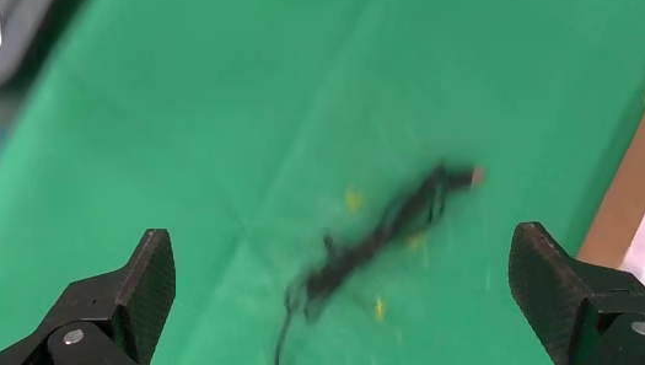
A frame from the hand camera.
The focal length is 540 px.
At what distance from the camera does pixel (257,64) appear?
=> ~36.7 centimeters
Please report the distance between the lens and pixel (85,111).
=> ~33.8 centimeters
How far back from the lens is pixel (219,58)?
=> ~36.1 centimeters
